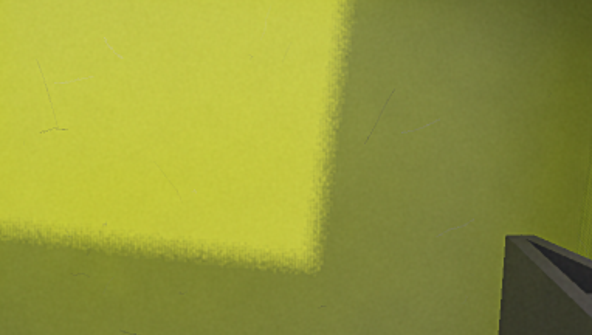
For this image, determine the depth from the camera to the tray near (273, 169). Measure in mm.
179
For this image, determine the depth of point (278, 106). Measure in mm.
178
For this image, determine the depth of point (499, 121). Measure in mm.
185
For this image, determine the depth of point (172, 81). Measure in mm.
175
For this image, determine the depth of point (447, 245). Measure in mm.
186
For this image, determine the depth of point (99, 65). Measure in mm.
173
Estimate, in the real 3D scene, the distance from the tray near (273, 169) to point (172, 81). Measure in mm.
24
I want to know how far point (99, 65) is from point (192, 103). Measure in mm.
18
